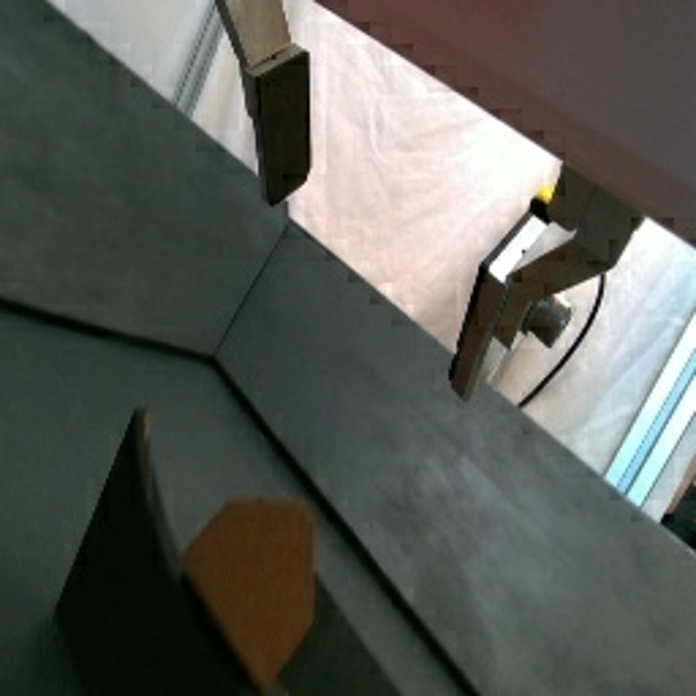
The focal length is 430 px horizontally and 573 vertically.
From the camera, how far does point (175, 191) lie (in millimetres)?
444

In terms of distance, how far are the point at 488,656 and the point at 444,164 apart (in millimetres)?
488

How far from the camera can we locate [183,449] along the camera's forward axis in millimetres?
316

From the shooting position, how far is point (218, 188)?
1.640 feet

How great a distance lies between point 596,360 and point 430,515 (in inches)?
10.66

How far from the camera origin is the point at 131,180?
0.402 meters

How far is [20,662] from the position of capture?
153mm

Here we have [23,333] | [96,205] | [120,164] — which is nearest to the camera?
[23,333]

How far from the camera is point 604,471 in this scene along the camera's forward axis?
1.483 ft

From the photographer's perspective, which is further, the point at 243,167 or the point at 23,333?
the point at 243,167

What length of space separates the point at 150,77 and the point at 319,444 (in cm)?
84.5

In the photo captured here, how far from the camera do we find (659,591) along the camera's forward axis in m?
0.331

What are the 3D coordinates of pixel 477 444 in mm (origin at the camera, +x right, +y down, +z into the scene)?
(131, 67, 405)

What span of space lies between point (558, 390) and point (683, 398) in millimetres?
117

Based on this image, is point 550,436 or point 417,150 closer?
point 550,436

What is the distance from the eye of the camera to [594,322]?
49.6 cm

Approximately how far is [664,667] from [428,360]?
0.267 meters

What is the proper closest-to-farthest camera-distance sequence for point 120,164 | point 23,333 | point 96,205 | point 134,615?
1. point 134,615
2. point 23,333
3. point 96,205
4. point 120,164

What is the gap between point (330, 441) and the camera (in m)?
0.405

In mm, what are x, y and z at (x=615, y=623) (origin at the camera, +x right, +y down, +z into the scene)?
(208, 154, 318)

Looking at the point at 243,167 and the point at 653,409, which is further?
the point at 243,167

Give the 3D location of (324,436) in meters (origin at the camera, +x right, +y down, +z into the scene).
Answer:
(-0.014, 0.061, 0.408)

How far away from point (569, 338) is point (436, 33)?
50.3 centimetres
